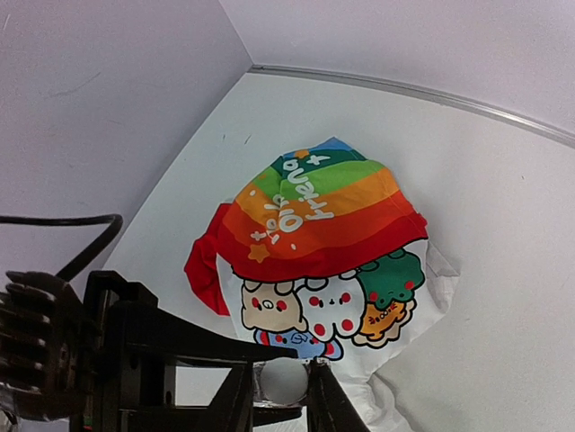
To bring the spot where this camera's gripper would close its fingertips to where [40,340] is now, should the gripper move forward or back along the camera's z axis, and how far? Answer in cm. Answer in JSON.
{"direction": "back", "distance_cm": 4.5}

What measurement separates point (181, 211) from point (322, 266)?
0.341 meters

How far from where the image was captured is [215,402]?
71mm

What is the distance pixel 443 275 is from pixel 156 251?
1.553 feet

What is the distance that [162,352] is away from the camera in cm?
11.7

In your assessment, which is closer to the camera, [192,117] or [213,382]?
[213,382]

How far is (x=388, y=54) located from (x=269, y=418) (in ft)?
1.917

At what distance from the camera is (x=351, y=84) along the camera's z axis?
22.55 inches

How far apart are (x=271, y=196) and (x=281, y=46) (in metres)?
0.432

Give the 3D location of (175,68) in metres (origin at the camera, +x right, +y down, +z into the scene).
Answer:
(-0.224, -0.314, 0.583)

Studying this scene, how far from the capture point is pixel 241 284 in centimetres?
36.3

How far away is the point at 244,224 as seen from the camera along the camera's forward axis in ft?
1.310

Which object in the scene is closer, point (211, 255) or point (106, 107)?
point (211, 255)

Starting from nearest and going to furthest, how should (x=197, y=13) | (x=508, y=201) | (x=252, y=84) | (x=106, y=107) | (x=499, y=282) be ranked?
1. (x=499, y=282)
2. (x=508, y=201)
3. (x=106, y=107)
4. (x=197, y=13)
5. (x=252, y=84)

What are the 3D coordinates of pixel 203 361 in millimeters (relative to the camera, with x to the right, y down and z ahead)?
(-34, 63, 122)

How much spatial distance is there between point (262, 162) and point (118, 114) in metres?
0.303

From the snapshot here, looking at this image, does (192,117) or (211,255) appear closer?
(211,255)

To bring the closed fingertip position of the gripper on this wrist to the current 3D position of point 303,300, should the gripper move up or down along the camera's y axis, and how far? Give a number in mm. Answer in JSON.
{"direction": "down", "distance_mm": 34}

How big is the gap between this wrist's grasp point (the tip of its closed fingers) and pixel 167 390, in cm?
8.7

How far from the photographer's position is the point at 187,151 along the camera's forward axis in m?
0.646

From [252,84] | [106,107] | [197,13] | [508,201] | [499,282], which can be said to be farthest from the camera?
[252,84]

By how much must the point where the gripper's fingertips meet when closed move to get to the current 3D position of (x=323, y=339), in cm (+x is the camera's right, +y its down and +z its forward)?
(4.3, 7.7, 21.0)

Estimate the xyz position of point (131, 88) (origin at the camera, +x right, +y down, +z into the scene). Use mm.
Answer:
(-292, -250, 524)

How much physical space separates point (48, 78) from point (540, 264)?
0.794 metres

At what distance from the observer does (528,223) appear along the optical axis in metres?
0.331

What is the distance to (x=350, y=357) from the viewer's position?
0.295 metres

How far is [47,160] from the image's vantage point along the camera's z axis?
1.443 ft
